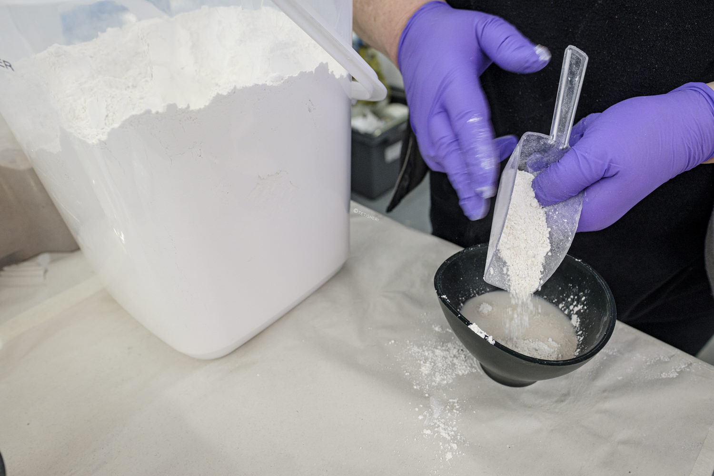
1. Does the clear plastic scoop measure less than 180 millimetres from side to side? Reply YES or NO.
YES
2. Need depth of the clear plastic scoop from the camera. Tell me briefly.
The clear plastic scoop appears at a camera distance of 458 millimetres.
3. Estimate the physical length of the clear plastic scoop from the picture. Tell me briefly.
Measured end to end, the clear plastic scoop is approximately 224 millimetres.
